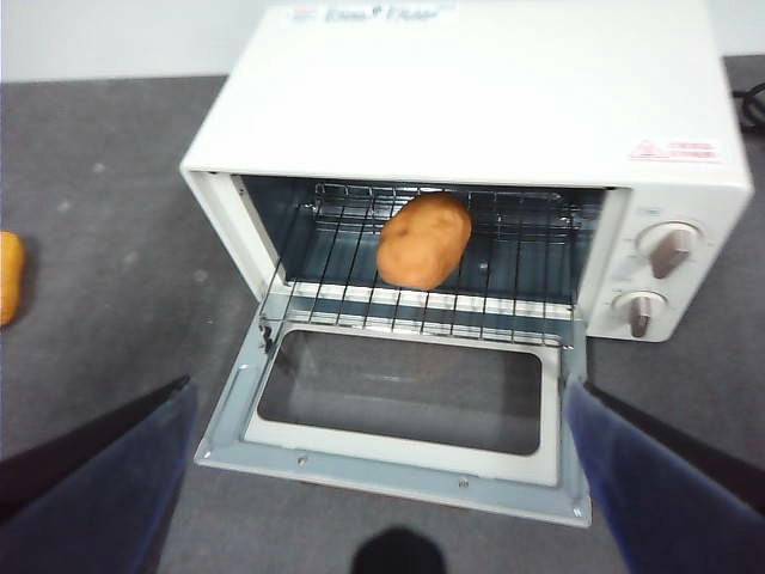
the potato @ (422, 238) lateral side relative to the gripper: right
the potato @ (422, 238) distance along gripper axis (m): 0.272
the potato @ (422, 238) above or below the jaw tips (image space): above
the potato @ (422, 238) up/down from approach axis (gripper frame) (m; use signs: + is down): 0.041
